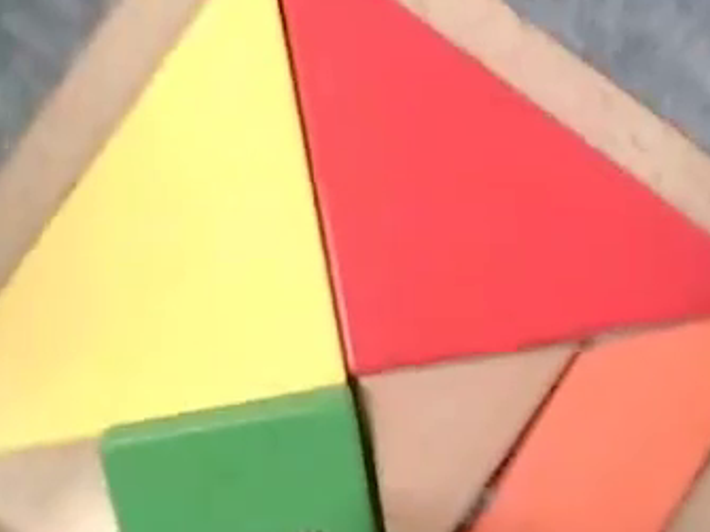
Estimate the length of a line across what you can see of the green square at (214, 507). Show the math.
Real span ≈ 3.8 cm
Edges: (119, 530), (367, 471)
Span in pixels = √((367 - 119)² + (530 - 471)²) = 255 px
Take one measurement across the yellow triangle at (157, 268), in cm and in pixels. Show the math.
Real span ≈ 4.7 cm
Edges: (63, 202), (323, 386)
Span in pixels = √((323 - 63)² + (386 - 202)²) = 319 px
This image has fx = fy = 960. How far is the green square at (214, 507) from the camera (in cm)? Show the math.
Depth = focal length × real span / span in pixels = 960 × 3.8 / 255 = 14.3 cm
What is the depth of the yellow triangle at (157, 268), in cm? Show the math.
Depth = focal length × real span / span in pixels = 960 × 4.7 / 319 = 14.1 cm
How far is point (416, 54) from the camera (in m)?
0.14
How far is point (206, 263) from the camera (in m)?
0.14
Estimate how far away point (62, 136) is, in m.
0.14
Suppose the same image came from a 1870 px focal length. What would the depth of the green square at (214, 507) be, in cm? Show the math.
Depth = focal length × real span / span in pixels = 1870 × 3.8 / 255 = 27.9 cm
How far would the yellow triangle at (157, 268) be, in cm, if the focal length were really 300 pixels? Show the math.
Depth = focal length × real span / span in pixels = 300 × 4.7 / 319 = 4.4 cm
